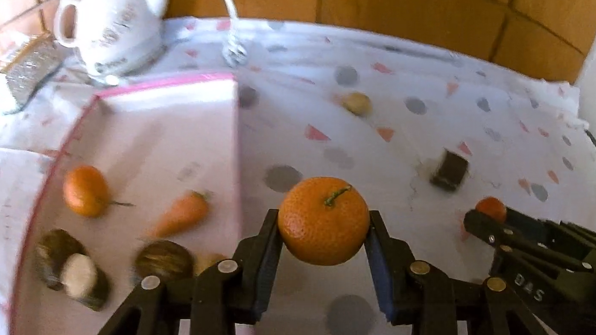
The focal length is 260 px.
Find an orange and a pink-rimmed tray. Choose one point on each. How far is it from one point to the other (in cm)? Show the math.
Orange: pixel (323, 220), depth ≈ 9.6 cm
Pink-rimmed tray: pixel (232, 123), depth ≈ 24.8 cm
Gap in the image plane ≈ 10.3 cm
Depth gap = 24.8 - 9.6 = 15.2 cm
Total distance = √(gap in the image plane² + depth gap²) = √(10.3² + 15.2²) = 18.4 cm
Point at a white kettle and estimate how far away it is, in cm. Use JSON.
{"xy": [111, 25], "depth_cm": 24.4}
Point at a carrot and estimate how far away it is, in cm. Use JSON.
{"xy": [182, 214], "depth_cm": 15.4}
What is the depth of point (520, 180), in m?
0.255
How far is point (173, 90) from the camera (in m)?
0.252
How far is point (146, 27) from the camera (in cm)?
29.4
